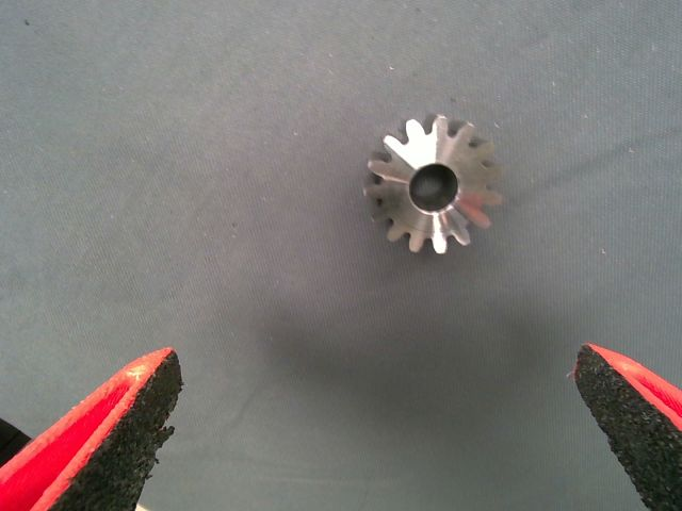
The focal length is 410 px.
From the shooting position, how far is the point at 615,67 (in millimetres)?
130

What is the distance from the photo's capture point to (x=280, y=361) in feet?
0.58

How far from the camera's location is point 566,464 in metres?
0.19

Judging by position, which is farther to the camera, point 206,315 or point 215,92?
point 206,315

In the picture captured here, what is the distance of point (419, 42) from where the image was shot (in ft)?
0.43

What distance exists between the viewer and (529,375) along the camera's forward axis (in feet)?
0.56

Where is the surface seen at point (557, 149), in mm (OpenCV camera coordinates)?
(73, -39, 139)

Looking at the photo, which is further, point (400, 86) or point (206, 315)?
point (206, 315)

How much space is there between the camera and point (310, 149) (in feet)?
0.47

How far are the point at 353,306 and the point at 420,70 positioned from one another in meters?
0.09

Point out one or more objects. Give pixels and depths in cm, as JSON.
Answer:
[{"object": "loose planetary gear", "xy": [434, 186], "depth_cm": 13.3}]

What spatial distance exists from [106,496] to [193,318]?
0.351 feet

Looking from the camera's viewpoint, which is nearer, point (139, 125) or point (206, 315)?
point (139, 125)

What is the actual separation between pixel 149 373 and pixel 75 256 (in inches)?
4.28

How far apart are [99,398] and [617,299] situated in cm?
17.2

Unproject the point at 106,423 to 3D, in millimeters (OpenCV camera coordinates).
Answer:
(-41, 28, 70)

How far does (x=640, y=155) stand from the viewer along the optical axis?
5.45 inches

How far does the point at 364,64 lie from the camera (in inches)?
5.25
